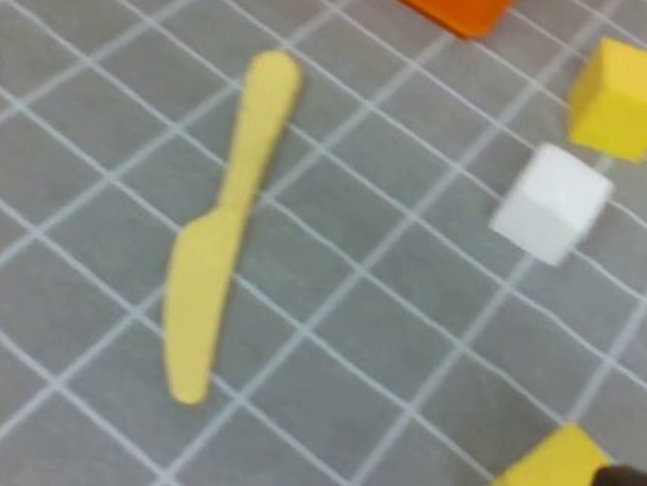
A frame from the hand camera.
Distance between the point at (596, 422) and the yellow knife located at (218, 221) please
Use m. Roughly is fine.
Approximately 0.16m
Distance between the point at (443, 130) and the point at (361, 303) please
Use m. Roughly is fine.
Approximately 0.11m
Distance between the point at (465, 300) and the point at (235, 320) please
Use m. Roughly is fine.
Approximately 0.09m
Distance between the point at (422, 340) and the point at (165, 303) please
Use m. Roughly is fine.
Approximately 0.10m
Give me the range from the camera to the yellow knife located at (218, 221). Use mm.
Approximately 352mm
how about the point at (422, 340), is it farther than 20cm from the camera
Yes
